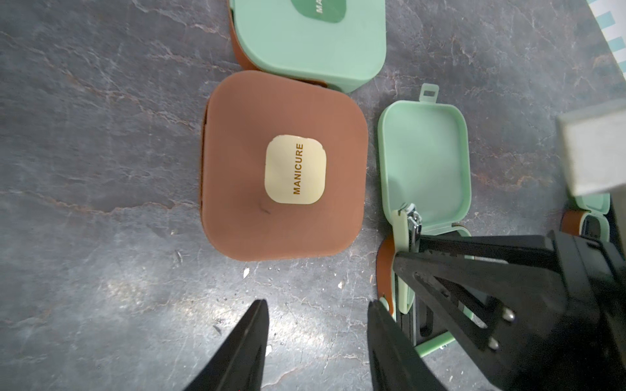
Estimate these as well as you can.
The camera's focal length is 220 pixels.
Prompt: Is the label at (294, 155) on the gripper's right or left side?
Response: Left.

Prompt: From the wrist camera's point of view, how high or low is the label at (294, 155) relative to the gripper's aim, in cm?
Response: Up by 4.4 cm.

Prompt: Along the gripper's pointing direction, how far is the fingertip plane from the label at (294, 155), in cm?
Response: 6.9 cm.

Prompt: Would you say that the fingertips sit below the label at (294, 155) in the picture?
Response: Yes.

